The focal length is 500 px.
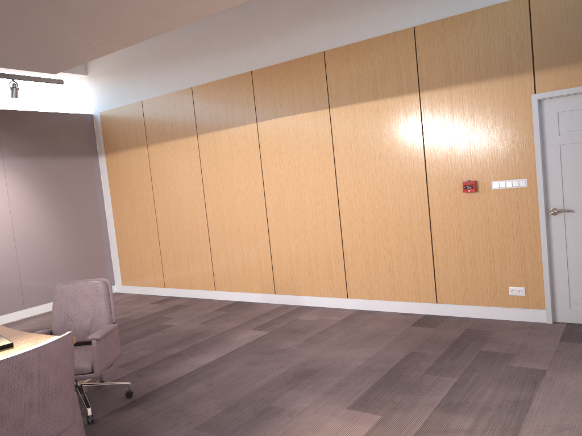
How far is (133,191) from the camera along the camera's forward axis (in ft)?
26.4

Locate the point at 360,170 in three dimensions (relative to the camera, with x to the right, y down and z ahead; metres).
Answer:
(0.79, -0.54, 5.72)

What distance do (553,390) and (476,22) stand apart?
3.35 m

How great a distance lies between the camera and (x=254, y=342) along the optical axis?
5.12 meters

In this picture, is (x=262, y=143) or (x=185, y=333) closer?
(x=185, y=333)

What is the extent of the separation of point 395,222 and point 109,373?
328 cm

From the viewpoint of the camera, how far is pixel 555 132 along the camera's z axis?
4.61 metres

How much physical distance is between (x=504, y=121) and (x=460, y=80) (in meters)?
0.59

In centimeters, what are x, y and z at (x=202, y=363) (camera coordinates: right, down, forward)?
(-82, 135, 467)

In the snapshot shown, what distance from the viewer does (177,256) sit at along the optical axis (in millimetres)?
7656

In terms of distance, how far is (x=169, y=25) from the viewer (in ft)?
14.9

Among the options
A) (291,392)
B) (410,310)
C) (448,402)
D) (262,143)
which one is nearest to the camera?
(448,402)

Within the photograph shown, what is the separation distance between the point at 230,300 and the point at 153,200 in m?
2.04

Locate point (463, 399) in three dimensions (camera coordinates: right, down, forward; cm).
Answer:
(117, 123, 342)

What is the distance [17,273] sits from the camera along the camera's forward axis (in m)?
7.32

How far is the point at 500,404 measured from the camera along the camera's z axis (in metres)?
3.30

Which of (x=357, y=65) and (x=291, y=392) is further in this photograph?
(x=357, y=65)

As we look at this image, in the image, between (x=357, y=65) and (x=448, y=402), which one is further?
(x=357, y=65)

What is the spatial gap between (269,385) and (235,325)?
73.8 inches

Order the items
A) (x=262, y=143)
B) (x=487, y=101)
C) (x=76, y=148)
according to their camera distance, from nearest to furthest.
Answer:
(x=487, y=101)
(x=262, y=143)
(x=76, y=148)

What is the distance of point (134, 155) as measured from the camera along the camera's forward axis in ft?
26.1

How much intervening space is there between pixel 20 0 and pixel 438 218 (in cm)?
417

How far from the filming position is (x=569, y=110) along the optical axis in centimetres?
453
